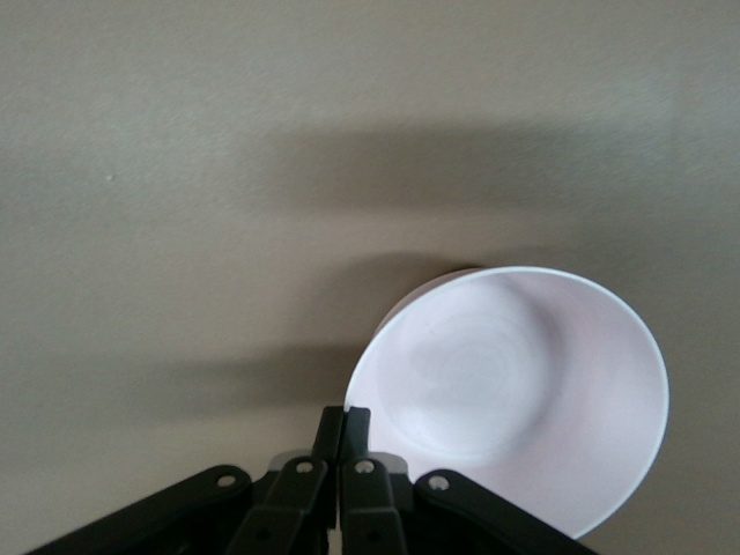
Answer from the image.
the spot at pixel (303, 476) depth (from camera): 11.4 cm.
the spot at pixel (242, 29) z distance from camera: 15.9 cm.
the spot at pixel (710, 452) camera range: 21.2 cm.
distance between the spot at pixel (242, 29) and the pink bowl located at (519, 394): 18.3 cm.
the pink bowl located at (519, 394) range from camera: 19.8 cm.
